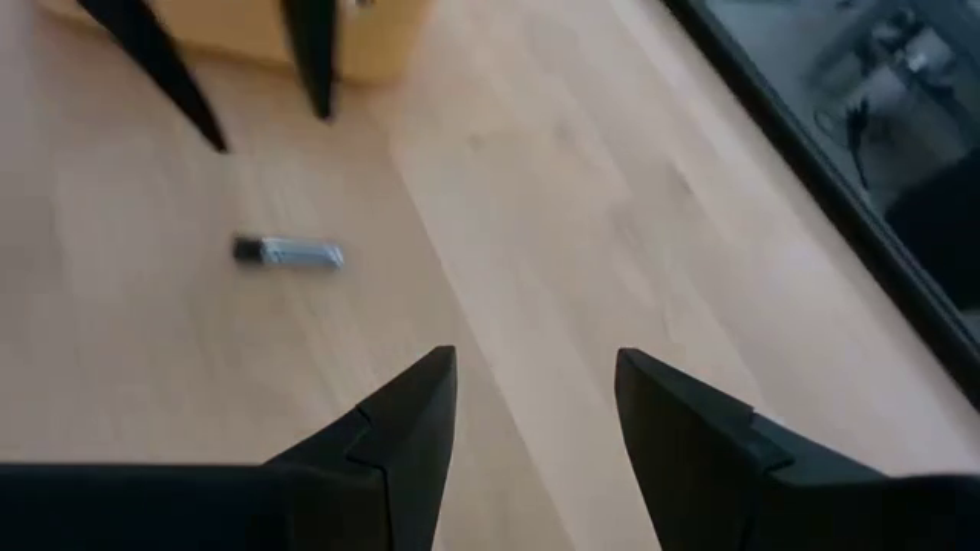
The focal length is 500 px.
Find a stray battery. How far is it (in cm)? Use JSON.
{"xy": [267, 251], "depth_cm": 20.8}
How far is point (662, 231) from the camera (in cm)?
29.6
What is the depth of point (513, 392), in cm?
21.7
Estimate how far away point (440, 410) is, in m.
0.086
